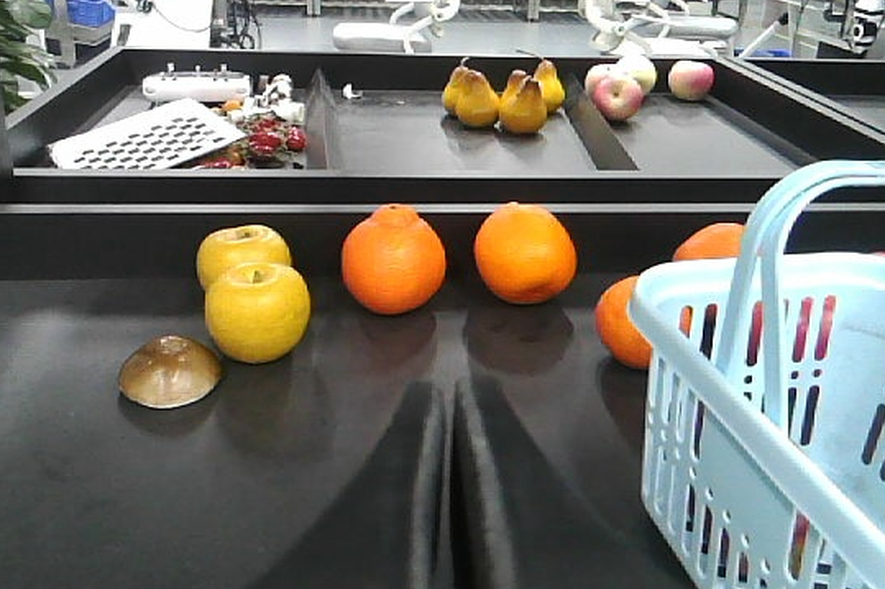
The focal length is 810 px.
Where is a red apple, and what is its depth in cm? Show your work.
Location: (619, 94)
Edge pixels: (605, 77), (631, 115)
Apparent span = sqrt((631 - 605)^2 + (115 - 77)^2) = 46 px
Physical span: about 7.6 cm
Depth = focal length * physical span / apparent span = 810 * 7.6 / 46 = 133.8 cm
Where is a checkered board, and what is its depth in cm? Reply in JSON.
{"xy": [166, 135], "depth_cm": 107.5}
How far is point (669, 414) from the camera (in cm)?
43.6
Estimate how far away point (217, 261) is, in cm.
68.7
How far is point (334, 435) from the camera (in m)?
0.55
